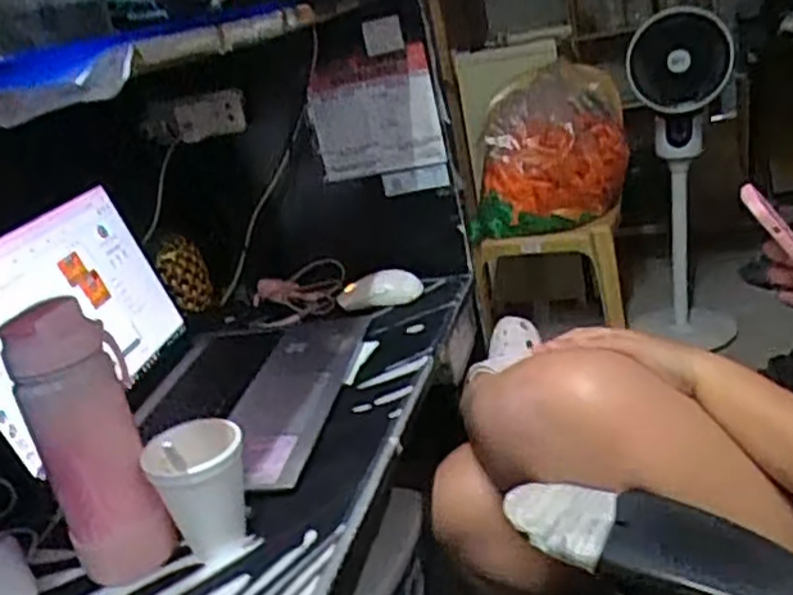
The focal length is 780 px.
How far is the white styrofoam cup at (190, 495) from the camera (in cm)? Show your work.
Opposite edges: (202, 418), (202, 562)
Real size ≈ 11.5 cm
Apparent size = 562 − 418 = 144 px
Depth = focal length × real size / apparent size = 780 × 11.5 / 144 = 62.3 cm
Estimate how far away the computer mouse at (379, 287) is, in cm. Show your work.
Opposite edges: (337, 295), (423, 285)
Real size ≈ 11.8 cm
Apparent size = √((423 − 337)² + (295 − 285)²) = 87 px
Depth = focal length × real size / apparent size = 780 × 11.8 / 87 = 105.8 cm
